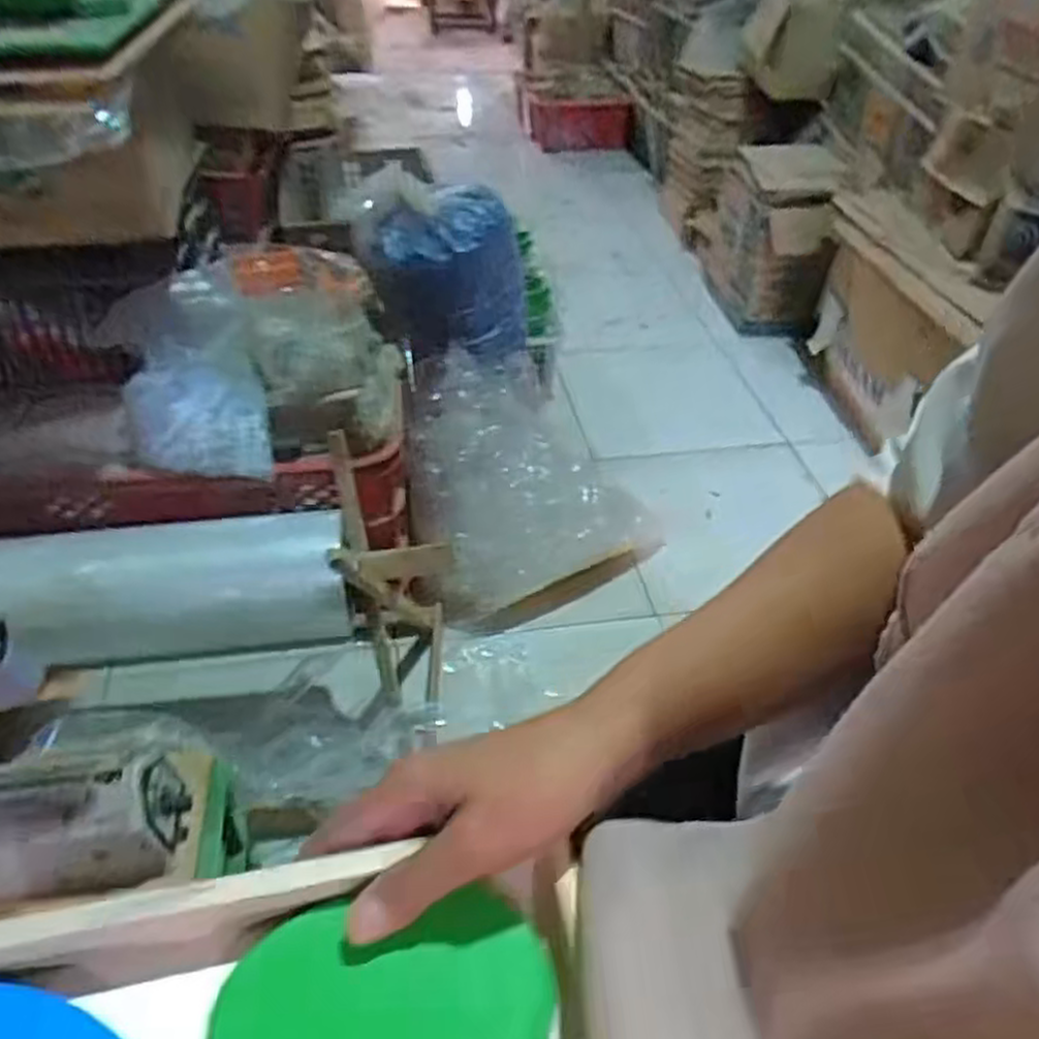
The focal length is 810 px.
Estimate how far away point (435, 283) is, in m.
1.13
